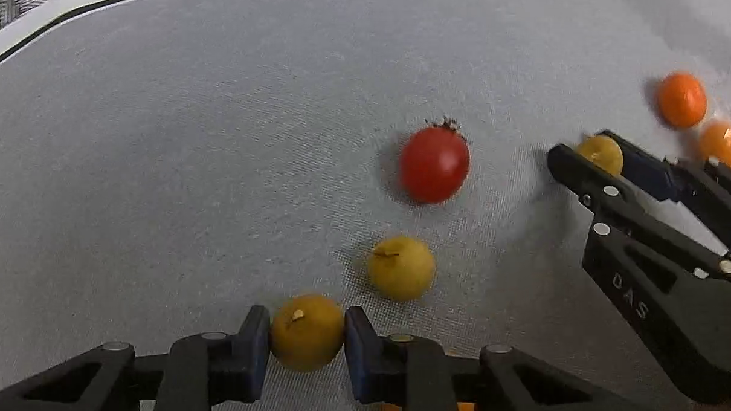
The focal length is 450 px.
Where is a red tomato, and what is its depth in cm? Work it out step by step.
Position in the image: (434, 162)
Edges: (418, 131), (451, 196)
Apparent size = √((451 − 418)² + (196 − 131)²) = 73 px
Physical size ≈ 3.0 cm
Distance = focal length × physical size / apparent size = 450 × 3.0 / 73 = 18.5 cm
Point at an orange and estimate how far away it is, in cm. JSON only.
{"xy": [682, 103], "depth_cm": 19.9}
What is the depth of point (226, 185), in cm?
19.0
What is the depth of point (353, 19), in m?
0.22
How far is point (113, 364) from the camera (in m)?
0.08
